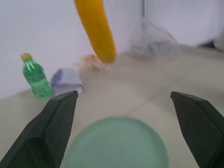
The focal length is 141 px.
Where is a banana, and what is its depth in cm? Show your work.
Pixel: (96, 30)
Edge pixels: (86, 32), (109, 26)
Apparent span = √((109 - 86)² + (32 - 26)²) = 24 px
Real span ≈ 3.5 cm
Distance from the camera = focal length × real span / apparent span = 141 × 3.5 / 24 = 20.6 cm
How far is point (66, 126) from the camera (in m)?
0.081
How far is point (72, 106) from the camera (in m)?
0.095
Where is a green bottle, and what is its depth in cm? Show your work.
Pixel: (35, 75)
Edge pixels: (24, 53), (45, 96)
Apparent span = √((45 - 24)² + (96 - 53)²) = 48 px
Real span ≈ 16.9 cm
Distance from the camera = focal length × real span / apparent span = 141 × 16.9 / 48 = 49.6 cm
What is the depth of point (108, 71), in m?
0.626
